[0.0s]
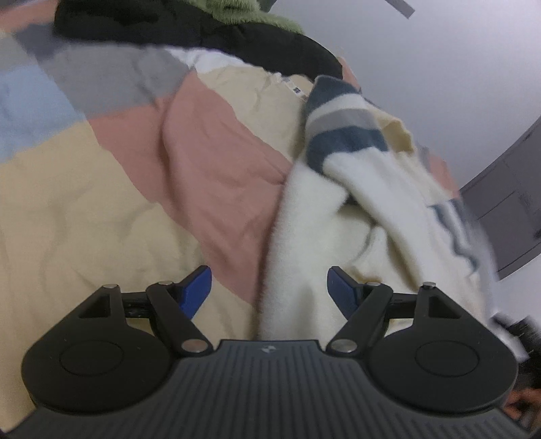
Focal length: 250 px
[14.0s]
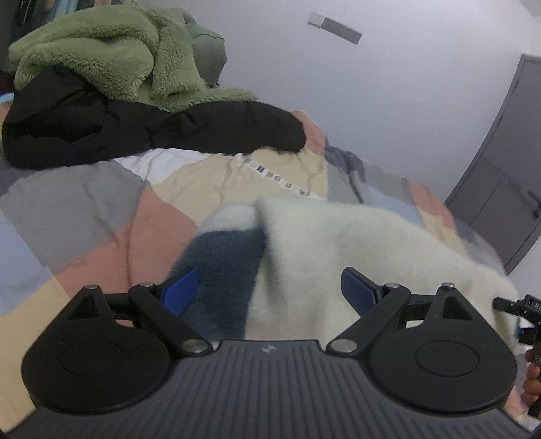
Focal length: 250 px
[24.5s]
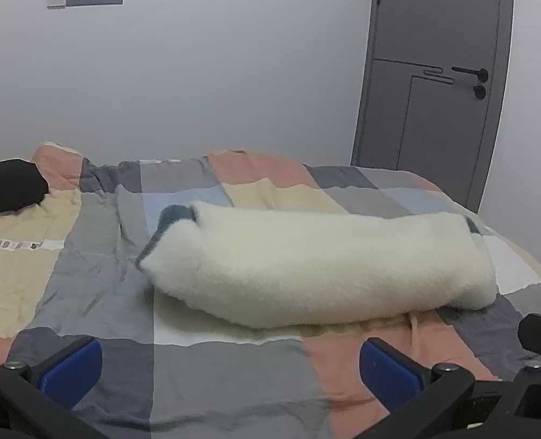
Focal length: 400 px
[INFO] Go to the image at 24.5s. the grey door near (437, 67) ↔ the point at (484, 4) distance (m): 0.405
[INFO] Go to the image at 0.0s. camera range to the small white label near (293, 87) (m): 0.465
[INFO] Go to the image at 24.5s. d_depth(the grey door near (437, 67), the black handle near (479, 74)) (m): 0.250
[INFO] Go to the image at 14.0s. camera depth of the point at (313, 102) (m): 1.641
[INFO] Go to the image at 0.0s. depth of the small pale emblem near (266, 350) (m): 0.059
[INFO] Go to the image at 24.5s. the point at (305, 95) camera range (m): 2.107
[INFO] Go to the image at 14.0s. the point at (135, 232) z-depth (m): 0.234
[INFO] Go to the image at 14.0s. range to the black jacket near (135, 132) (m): 0.342
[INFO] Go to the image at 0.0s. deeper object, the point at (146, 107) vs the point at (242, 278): point at (146, 107)
